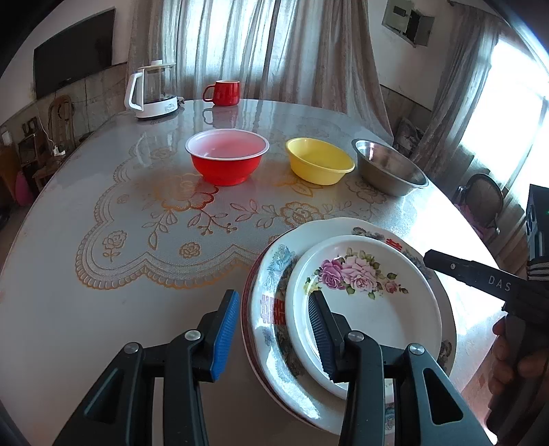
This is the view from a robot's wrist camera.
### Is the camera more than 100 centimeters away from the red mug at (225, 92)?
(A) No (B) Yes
(A)

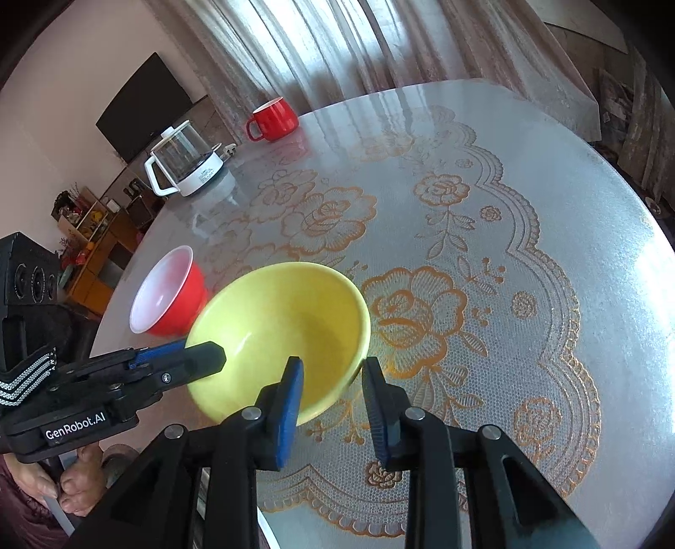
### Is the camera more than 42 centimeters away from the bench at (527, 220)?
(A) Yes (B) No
(B)

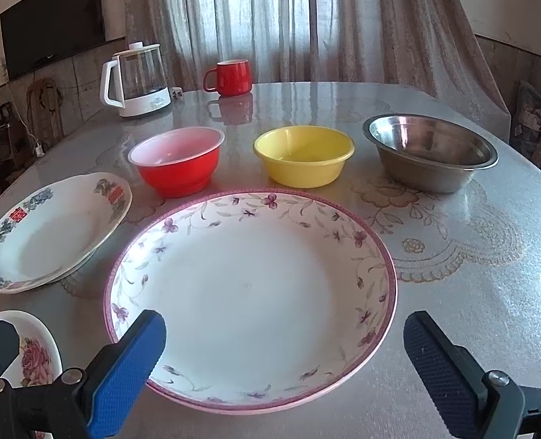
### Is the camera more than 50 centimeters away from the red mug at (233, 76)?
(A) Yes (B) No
(A)

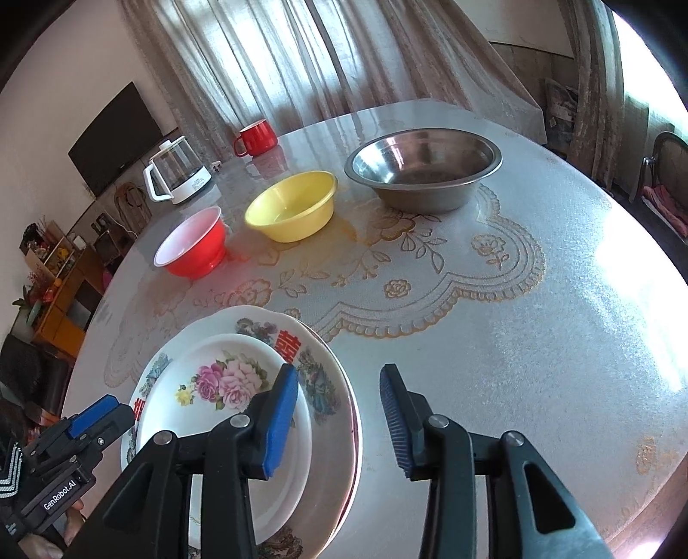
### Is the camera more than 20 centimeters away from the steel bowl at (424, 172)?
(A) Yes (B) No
(A)

